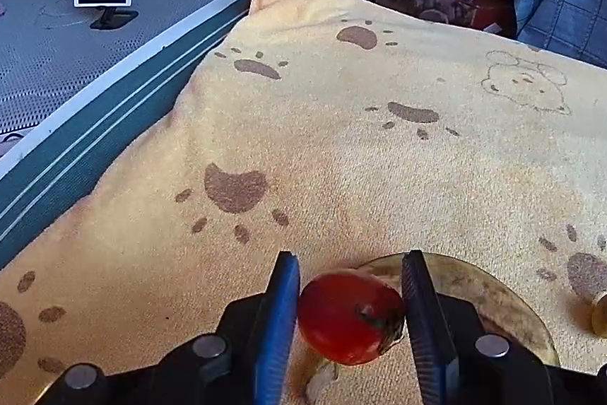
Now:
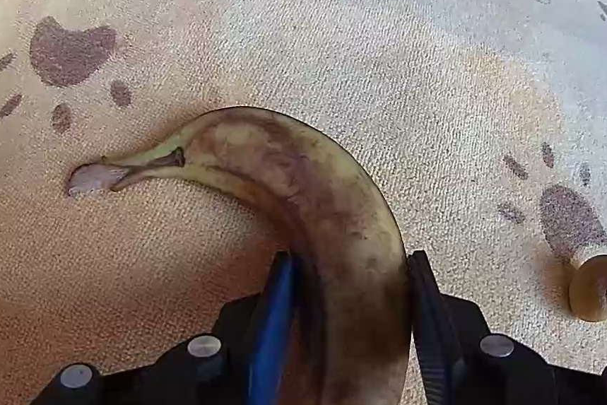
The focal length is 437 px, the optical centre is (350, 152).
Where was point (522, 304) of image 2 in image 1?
[558, 331]
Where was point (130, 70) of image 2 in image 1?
[283, 201]
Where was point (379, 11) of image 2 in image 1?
[443, 148]
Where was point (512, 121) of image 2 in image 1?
[543, 213]
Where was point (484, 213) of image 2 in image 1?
[527, 277]
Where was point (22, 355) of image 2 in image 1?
hidden
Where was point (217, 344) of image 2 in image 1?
on the gripper
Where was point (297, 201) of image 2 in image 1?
hidden
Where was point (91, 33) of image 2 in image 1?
[246, 176]
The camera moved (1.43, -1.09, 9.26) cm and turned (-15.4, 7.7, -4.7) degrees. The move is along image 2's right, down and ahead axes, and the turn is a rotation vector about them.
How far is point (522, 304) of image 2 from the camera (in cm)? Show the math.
Match in image 1: (558, 331)
Lens distortion: too large to triangulate
Estimated depth: about 14.9 cm
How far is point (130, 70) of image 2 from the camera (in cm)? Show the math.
Match in image 1: (283, 201)
Lens distortion: too large to triangulate
Estimated depth: about 15.6 cm
